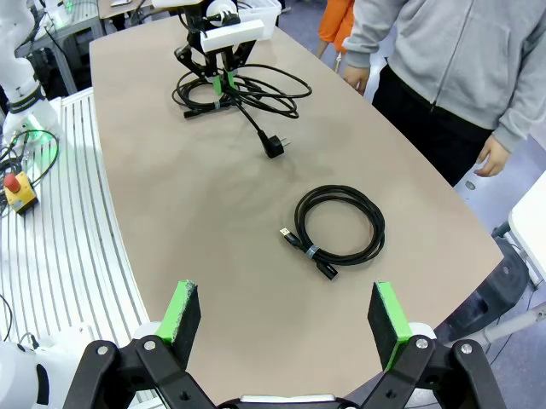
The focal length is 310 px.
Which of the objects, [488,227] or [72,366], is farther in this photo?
[488,227]

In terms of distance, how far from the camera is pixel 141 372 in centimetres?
8.8

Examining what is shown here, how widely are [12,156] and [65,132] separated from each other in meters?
0.19

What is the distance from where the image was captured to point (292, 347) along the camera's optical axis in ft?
1.27

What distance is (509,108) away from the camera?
546mm

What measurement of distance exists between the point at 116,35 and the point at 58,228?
693mm

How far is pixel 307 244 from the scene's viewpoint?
1.486 feet

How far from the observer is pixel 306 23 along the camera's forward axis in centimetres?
289.7

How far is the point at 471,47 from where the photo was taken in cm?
51.8

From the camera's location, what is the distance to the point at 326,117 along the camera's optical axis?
25.27 inches

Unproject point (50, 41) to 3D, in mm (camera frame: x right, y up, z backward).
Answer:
(-1356, 1038, -1304)

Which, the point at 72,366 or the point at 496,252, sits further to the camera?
the point at 496,252

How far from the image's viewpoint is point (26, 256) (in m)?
0.56

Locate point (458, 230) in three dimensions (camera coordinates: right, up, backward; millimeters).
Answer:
(345, -34, -508)

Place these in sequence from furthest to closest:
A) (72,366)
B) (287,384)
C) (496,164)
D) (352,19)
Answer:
(352,19)
(496,164)
(72,366)
(287,384)

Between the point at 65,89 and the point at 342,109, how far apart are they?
2.12m

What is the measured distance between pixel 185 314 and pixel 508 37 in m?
0.76

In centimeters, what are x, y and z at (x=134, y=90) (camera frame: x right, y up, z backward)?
(-34.2, 29.7, -66.3)

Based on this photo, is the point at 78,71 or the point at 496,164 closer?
the point at 496,164

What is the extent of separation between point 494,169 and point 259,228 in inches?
22.78

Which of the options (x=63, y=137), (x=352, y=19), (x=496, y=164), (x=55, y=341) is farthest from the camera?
(x=352, y=19)

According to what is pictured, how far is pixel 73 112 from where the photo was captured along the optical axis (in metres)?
0.84

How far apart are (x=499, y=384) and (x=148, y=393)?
1584 mm
